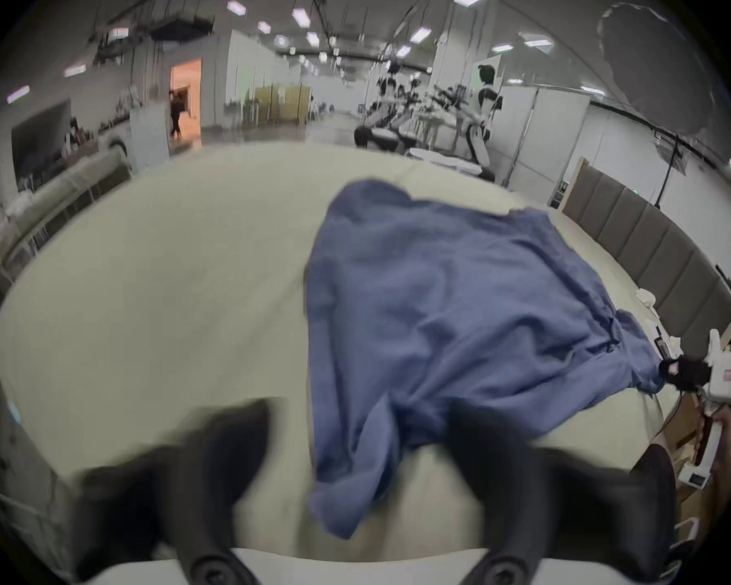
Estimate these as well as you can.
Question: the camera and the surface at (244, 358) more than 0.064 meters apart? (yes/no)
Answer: Yes.

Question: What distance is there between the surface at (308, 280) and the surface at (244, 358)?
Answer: I get 9.8 centimeters.

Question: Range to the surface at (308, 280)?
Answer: About 22.5 centimeters from the camera.

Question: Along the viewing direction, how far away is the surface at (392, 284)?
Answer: 22.6 centimeters from the camera.

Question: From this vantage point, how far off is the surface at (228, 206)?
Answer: Somewhere near 33.2 centimeters.

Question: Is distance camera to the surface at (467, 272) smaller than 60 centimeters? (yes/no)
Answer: Yes.

